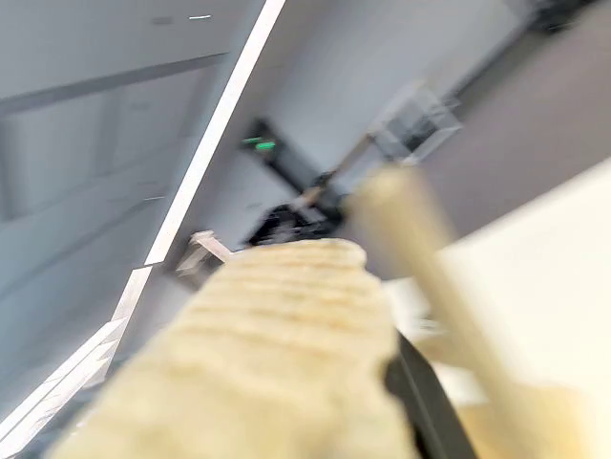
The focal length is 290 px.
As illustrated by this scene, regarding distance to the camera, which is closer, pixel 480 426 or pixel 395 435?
pixel 395 435

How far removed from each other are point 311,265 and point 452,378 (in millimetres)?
141

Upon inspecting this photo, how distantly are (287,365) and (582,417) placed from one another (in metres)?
0.248

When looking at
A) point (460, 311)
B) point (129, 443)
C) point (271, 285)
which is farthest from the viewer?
point (460, 311)

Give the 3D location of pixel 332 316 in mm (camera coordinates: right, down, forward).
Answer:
(7, 16, 71)

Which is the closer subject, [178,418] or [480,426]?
[178,418]

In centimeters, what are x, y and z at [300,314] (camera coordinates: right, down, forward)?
(-0.1, 1.6, 7.2)

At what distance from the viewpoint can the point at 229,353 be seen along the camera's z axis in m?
0.062

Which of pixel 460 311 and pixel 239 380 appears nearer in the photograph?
pixel 239 380

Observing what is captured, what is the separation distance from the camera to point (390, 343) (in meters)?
0.064

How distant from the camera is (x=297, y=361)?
0.202ft

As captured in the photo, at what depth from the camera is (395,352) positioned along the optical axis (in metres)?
0.063

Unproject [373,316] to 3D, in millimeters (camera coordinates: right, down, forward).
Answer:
(17, 16, 70)

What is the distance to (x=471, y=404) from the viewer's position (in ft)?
0.366

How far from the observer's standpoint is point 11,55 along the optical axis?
1325 mm

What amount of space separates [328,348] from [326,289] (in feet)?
0.058

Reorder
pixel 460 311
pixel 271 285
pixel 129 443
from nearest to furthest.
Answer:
pixel 129 443
pixel 271 285
pixel 460 311

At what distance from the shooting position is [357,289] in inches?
3.05

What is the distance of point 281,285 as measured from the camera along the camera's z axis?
0.264ft

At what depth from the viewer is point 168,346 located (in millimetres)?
65
